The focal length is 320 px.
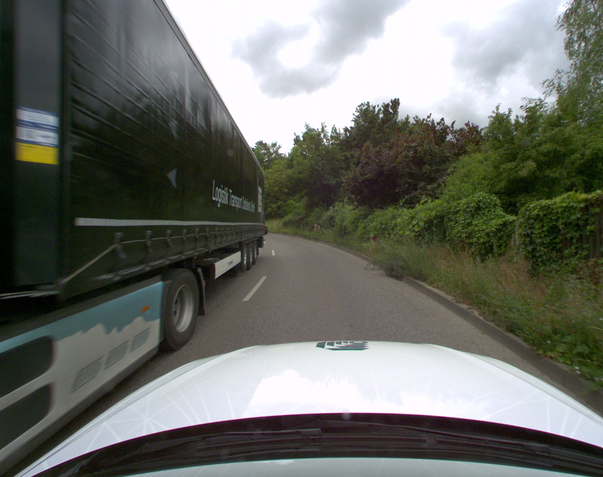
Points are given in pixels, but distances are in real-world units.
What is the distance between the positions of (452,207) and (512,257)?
246 cm

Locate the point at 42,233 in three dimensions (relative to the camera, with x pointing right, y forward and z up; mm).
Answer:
(-1595, 2190, 39)

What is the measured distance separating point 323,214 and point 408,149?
15.5 meters

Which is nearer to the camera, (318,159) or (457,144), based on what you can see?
(457,144)

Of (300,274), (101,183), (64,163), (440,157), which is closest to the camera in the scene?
(64,163)

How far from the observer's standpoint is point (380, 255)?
9626 mm

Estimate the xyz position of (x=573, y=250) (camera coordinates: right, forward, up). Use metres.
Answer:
(4.09, 4.28, -0.18)

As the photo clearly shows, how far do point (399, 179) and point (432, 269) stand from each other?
7.39 metres

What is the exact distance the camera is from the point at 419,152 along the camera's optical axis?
1181cm

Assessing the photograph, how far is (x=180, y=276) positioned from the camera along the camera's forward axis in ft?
14.0

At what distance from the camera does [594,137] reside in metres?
6.94

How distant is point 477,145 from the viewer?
11228 millimetres

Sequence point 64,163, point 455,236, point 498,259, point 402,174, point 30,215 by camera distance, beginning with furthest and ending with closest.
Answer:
1. point 402,174
2. point 455,236
3. point 498,259
4. point 64,163
5. point 30,215

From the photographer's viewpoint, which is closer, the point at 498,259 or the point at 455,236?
the point at 498,259

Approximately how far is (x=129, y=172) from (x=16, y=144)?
0.91m

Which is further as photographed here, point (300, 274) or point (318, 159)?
point (318, 159)

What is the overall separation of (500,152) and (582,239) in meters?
3.77

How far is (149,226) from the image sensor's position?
3070mm

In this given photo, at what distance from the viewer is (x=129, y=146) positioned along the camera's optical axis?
110 inches

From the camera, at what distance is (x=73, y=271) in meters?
2.40

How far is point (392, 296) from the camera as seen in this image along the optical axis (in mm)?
6511

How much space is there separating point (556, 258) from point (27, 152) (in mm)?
6251

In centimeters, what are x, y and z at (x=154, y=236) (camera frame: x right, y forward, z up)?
(-133, 313, 3)
